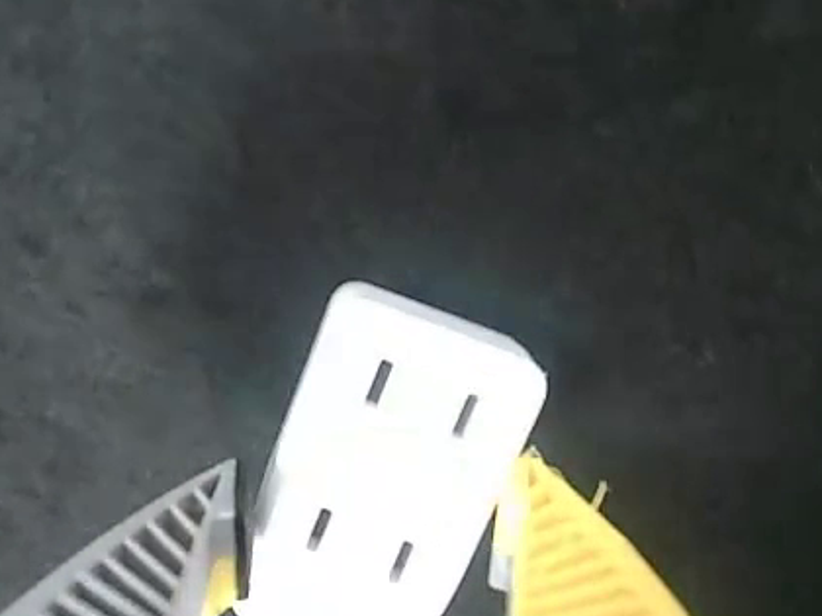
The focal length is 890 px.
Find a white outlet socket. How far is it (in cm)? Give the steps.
Pixel: (394, 478)
Opposite edges: (270, 456), (480, 535)
Size in pixels = √((480 - 270)² + (535 - 456)²) = 224 px
Physical size ≈ 3.1 cm
Distance from the camera = focal length · physical size / size in pixels = 890 · 3.1 / 224 = 12.3 cm
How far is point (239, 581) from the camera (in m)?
0.118
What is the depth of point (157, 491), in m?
0.146
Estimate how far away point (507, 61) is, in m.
0.127
